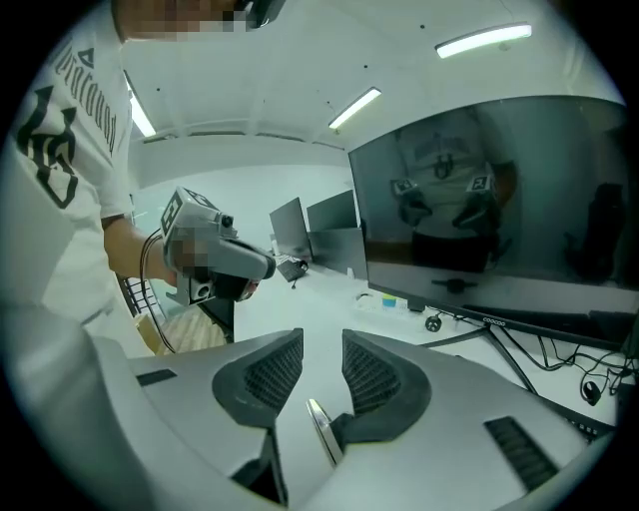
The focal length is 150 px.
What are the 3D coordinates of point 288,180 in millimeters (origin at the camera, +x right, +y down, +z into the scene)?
(-804, -1769, 3237)

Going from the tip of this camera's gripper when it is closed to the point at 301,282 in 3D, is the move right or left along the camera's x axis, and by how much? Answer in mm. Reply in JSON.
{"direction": "left", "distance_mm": 116}

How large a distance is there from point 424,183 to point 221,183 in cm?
350.4

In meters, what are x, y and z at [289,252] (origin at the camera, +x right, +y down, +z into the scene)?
(-0.258, -0.032, 1.136)

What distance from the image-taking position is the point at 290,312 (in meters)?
0.557

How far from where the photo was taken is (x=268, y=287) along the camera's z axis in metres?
0.847

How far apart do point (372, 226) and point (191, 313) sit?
10.678ft

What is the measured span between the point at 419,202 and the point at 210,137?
4.234 meters

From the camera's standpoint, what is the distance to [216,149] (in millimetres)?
2440

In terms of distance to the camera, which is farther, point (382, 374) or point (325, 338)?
point (325, 338)

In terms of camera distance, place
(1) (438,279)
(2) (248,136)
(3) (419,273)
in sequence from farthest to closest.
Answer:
(2) (248,136) → (3) (419,273) → (1) (438,279)

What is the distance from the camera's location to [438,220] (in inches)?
8.85

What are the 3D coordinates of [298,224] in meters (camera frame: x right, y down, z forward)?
(-0.142, -0.186, 0.850)

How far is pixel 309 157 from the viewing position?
3494 mm

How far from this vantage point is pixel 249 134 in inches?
108.21

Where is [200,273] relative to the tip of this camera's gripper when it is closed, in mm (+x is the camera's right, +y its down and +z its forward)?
(-162, -29, 67)

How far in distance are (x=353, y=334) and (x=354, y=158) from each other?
0.368 m

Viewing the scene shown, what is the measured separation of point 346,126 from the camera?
331.6cm

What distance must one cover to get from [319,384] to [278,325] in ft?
0.881

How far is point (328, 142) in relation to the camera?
12.211ft

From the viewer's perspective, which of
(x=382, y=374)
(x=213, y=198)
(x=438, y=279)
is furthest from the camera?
(x=213, y=198)

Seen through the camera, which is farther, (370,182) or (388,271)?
(388,271)

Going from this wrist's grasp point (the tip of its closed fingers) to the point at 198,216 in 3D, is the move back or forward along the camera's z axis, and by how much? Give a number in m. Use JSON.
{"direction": "forward", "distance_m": 0.062}

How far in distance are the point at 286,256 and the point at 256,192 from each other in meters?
2.144

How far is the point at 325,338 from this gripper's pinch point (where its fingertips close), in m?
0.339

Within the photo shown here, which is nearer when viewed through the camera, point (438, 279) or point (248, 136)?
point (438, 279)

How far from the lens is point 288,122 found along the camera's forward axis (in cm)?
276.8
